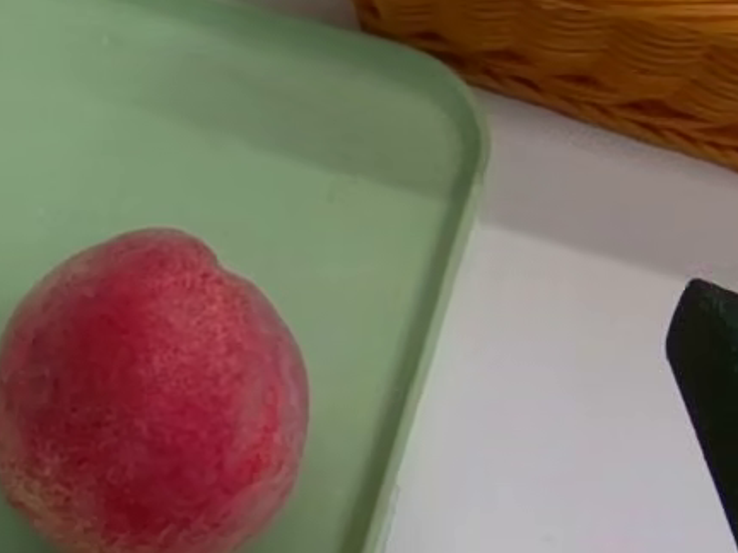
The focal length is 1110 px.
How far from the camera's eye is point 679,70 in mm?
308

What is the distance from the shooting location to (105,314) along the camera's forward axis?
21.3cm

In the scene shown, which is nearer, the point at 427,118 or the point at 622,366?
the point at 622,366

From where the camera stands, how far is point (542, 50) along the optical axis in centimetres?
32.1

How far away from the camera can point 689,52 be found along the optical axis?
0.29 meters

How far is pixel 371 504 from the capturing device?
0.28 m

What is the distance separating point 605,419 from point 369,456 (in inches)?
2.47

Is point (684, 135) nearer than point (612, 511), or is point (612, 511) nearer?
point (612, 511)

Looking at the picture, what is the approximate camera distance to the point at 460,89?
335 millimetres

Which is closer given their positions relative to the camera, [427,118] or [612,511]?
[612,511]

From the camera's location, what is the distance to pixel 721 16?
10.20 inches

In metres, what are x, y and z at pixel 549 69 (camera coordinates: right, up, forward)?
(0.048, 0.058, 0.333)

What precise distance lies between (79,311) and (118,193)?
0.10m

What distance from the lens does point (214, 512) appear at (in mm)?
220

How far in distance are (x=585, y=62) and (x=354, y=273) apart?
84mm

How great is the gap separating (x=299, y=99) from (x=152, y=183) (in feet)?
0.17

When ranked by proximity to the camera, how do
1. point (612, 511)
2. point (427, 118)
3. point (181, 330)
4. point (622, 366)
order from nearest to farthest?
point (181, 330) → point (612, 511) → point (622, 366) → point (427, 118)

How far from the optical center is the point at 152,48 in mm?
340

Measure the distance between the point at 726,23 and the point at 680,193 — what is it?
0.09 meters

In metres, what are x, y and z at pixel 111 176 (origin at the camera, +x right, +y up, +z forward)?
(-0.074, 0.029, 0.315)

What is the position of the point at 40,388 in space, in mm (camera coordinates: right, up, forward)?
(-66, -22, 214)

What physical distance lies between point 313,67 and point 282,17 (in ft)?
0.06

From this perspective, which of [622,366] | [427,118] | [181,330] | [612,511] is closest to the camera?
[181,330]
